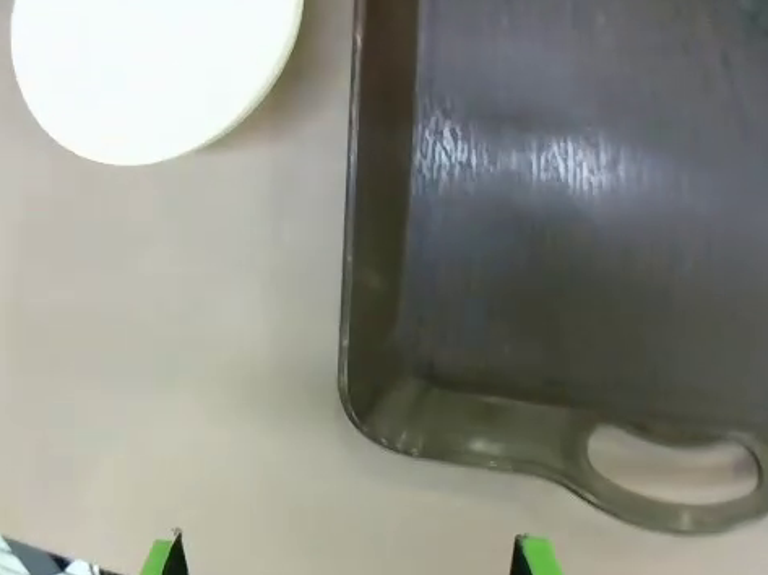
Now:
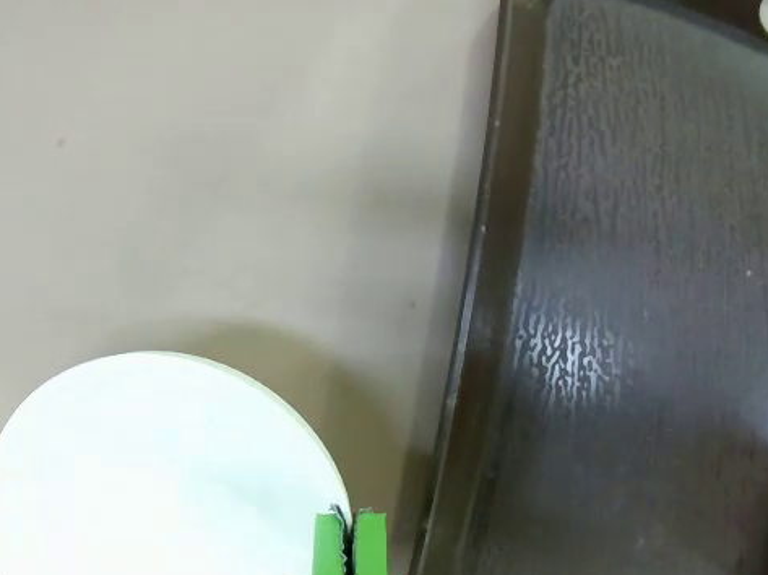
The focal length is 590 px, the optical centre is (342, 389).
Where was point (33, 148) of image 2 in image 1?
out of view
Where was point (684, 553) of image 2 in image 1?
[658, 41]
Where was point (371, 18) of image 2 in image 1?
out of view
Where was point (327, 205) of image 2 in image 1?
out of view
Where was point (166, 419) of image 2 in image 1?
out of view
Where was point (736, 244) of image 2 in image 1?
out of view
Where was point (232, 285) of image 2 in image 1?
out of view
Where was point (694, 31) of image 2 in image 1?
out of view
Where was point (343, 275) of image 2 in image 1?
out of view
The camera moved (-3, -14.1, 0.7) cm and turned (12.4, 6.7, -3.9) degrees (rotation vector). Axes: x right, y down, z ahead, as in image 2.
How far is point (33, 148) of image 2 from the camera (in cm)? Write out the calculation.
Same point in image 1: out of view, so can't triangulate
Depth ≈ 19.7 cm
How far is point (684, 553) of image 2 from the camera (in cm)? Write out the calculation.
Same point in image 1: (658, 41)
Lens distortion: too large to triangulate
Depth ≈ 19.3 cm
